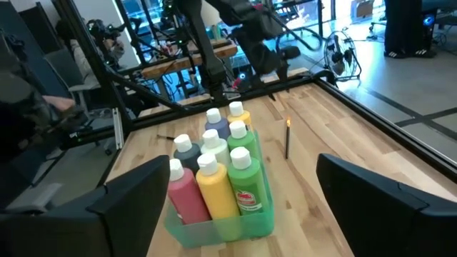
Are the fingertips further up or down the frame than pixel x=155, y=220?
The fingertips are further up in the frame.
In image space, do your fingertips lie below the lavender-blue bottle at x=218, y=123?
Yep.
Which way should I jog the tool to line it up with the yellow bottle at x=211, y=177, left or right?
Left!
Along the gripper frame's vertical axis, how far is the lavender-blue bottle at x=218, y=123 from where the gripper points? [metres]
Move the gripper 0.106 metres down.
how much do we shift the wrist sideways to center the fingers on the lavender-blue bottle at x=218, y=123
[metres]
Roughly 0.031 metres to the left.
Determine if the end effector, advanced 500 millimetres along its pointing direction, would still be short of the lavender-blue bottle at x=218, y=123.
Nope
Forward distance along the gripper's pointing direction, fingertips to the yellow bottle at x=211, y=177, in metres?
0.197 metres.
